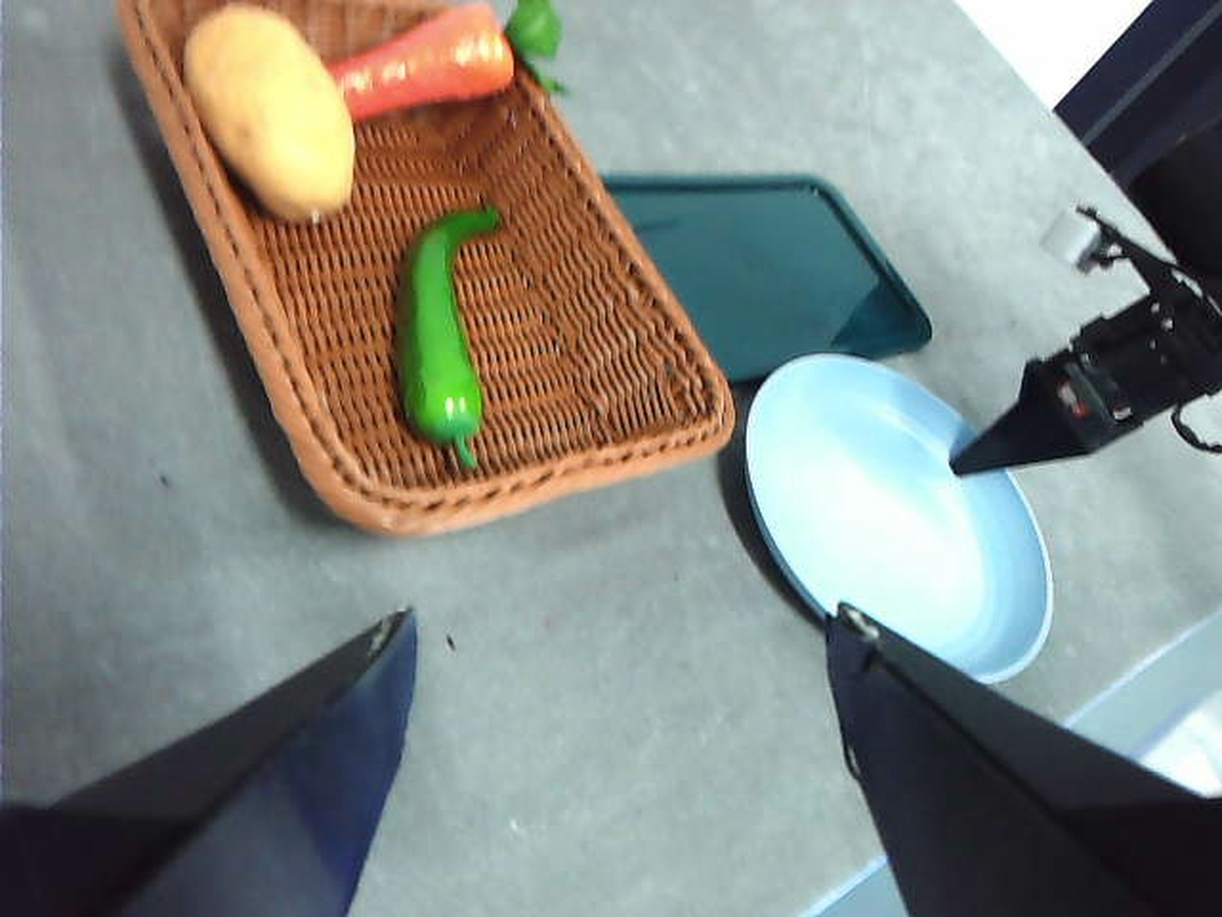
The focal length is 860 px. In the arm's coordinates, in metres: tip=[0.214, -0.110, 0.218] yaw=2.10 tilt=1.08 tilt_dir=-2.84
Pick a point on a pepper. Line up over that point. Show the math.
Pepper: pixel (440, 381)
Going straight down, the gripper lands at: (375, 914)
Error right in the picture ≈ -0.017 m (measured in the arm's xy plane; from this camera angle, the point appears right of the landing spot)
Error up in the picture ≈ 0.183 m
Picture right, in the arm's axes = (cos(yaw), sin(yaw)) = (cos(2.10), sin(2.10)) = (-0.505, 0.863)
Picture up, in the arm's axes = (-sin(yaw), cos(yaw)) = (-0.863, -0.505)
Move = error right * picture right + error up * picture up = -0.017 * (-0.505, 0.863) + 0.183 * (-0.863, -0.505) = (-0.149, -0.107) m
New position = tip + move = (0.214, -0.110) + (-0.149, -0.107) = (0.065, -0.217) m
Length of the move = sqrt((-0.149)^2 + (-0.107)^2) = 0.183 m
Lined up already (within 0.02 m)? 0.183 >= 0.02, so no
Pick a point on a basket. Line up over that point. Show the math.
Basket: pixel (604, 386)
Going straight down, the gripper lands at: (375, 914)
Error right in the picture ≈ 0.064 m
Error up in the picture ≈ 0.231 m
Picture right, in the arm's axes = (cos(yaw), sin(yaw)) = (cos(2.10), sin(2.10)) = (-0.505, 0.863)
Picture up, in the arm's axes = (-sin(yaw), cos(yaw)) = (-0.863, -0.505)
Move = error right * picture right + error up * picture up = 0.064 * (-0.505, 0.863) + 0.231 * (-0.863, -0.505) = (-0.232, -0.061) m
New position = tip + move = (0.214, -0.110) + (-0.232, -0.061) = (-0.018, -0.171) m
Length of the move = sqrt((-0.232)^2 + (-0.061)^2) = 0.240 m
Lined up already (within 0.02 m)? 0.240 >= 0.02, so no
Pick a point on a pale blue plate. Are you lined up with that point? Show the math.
Pale blue plate: pixel (867, 516)
Going straight down, the gripper lands at: (375, 914)
Error right in the picture ≈ 0.234 m
Error up in the picture ≈ 0.216 m
Picture right, in the arm's axes = (cos(yaw), sin(yaw)) = (cos(2.10), sin(2.10)) = (-0.505, 0.863)
Picture up, in the arm's axes = (-sin(yaw), cos(yaw)) = (-0.863, -0.505)
Move = error right * picture right + error up * picture up = 0.234 * (-0.505, 0.863) + 0.216 * (-0.863, -0.505) = (-0.305, 0.093) m
New position = tip + move = (0.214, -0.110) + (-0.305, 0.093) = (-0.091, -0.017) m
Length of the move = sqrt((-0.305)^2 + 0.093^2) = 0.319 m
Lined up (within 0.02 m)? 0.319 >= 0.02, so no
